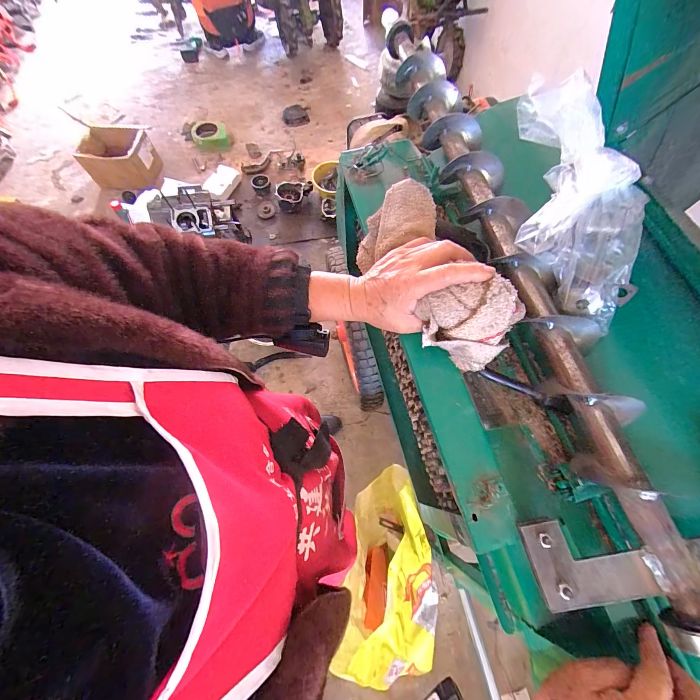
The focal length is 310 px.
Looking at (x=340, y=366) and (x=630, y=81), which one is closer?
(x=630, y=81)

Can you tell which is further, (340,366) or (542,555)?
(340,366)

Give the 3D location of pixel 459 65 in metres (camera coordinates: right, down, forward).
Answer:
(0.714, -1.853, 1.992)

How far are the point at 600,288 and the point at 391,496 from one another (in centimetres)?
76.3

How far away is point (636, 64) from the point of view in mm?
307

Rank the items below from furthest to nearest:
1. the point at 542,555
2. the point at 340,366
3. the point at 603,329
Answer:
the point at 340,366 → the point at 603,329 → the point at 542,555

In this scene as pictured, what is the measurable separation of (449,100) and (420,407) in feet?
1.508

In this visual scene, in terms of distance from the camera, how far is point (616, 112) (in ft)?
1.131

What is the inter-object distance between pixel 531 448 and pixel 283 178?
216.0 cm

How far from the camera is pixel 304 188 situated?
182.9 centimetres

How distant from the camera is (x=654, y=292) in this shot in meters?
0.322

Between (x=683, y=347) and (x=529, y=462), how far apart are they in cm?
19.0

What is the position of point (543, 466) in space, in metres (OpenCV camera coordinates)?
(0.211, 0.127, 0.334)

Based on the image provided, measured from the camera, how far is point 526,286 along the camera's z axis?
0.337 metres

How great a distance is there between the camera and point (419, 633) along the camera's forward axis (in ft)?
2.828

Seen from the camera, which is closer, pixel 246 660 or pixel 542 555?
pixel 246 660

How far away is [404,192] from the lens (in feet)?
1.217

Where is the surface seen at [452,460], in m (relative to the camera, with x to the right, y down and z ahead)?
(0.102, 0.111, 0.305)

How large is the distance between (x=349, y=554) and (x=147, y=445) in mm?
443

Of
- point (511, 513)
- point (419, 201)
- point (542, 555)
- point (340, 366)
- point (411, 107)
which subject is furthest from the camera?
point (340, 366)

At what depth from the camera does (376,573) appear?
0.983 m

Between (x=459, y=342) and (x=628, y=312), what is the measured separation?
0.191 metres

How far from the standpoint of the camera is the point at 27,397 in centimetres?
13.7
